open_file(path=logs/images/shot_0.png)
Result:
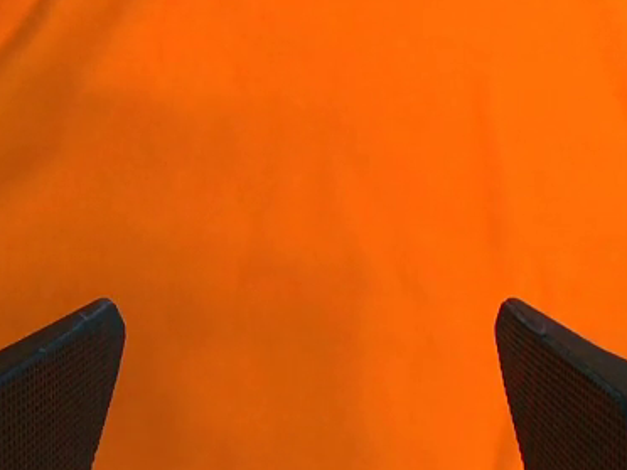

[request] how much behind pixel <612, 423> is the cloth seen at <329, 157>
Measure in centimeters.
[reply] 18.3
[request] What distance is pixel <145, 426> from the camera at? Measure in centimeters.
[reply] 23.5
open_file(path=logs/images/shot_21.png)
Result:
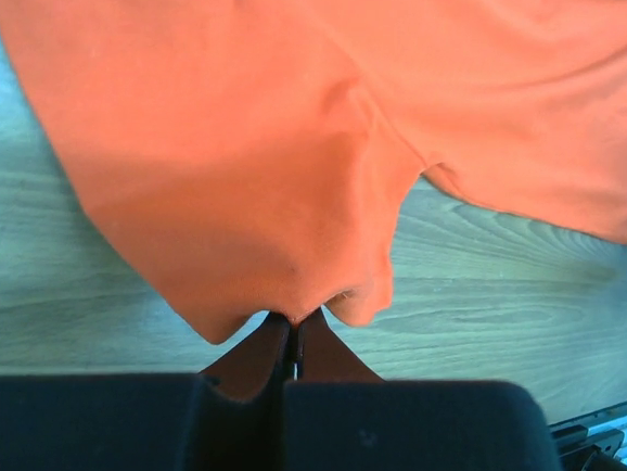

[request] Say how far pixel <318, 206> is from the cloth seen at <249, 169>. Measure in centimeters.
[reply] 3.4
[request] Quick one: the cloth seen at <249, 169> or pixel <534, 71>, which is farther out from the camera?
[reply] pixel <534, 71>
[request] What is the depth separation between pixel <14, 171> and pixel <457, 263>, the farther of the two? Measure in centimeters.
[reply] 13.7
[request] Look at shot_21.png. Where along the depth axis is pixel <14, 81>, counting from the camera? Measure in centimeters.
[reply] 13.7
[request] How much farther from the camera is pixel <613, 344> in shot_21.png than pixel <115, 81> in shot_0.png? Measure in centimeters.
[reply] 22.0
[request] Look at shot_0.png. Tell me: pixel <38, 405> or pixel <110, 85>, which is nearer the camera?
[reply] pixel <38, 405>
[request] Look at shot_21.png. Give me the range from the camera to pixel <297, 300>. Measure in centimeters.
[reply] 13.4
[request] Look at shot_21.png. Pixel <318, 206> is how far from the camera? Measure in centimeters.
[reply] 17.7
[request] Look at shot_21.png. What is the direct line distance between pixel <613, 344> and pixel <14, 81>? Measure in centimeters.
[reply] 55.8
